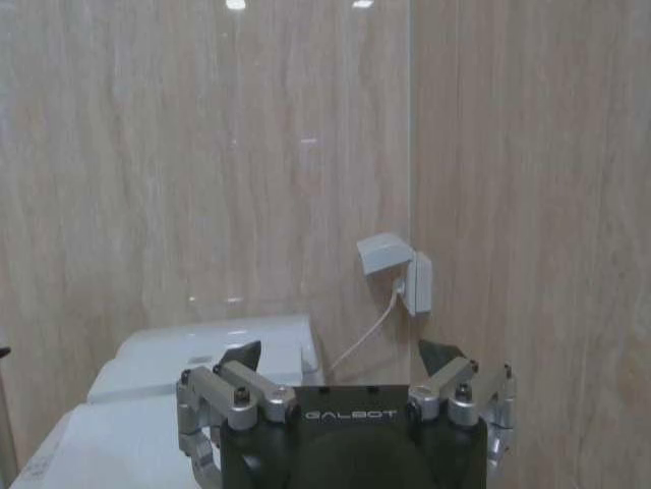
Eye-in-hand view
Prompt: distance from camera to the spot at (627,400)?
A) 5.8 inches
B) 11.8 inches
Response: B

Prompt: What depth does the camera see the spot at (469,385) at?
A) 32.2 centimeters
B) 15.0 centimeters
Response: B

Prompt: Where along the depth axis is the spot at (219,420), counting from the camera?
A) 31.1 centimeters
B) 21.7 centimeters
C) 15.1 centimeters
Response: C

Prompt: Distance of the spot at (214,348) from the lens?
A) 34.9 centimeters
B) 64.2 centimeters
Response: B

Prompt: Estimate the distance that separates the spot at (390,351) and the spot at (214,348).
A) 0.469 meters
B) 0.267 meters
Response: A

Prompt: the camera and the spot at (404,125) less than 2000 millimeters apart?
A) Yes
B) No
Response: A

